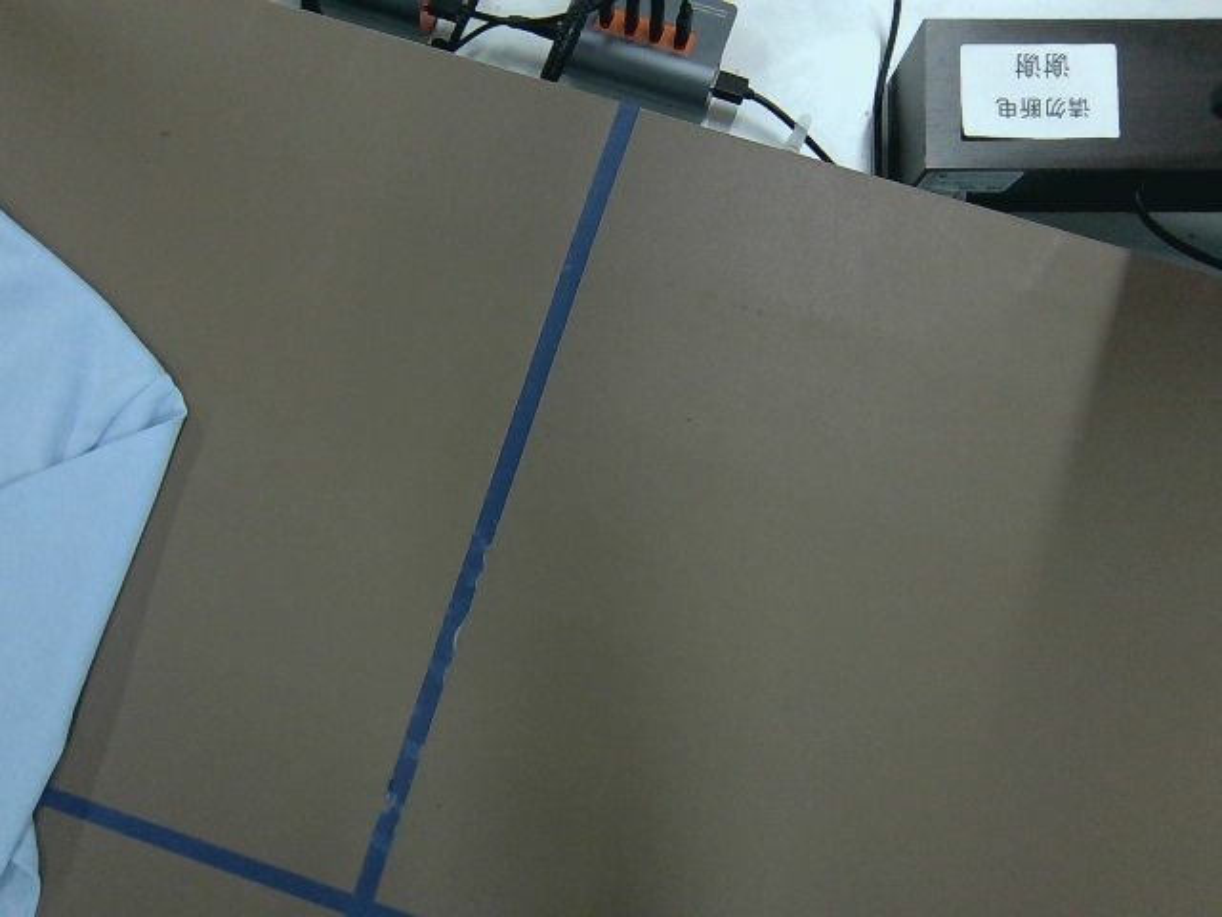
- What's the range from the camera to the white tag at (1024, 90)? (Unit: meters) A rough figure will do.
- approximately 0.45 m
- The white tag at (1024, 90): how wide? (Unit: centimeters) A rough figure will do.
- approximately 5 cm
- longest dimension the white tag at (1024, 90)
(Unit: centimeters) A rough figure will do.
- approximately 8 cm
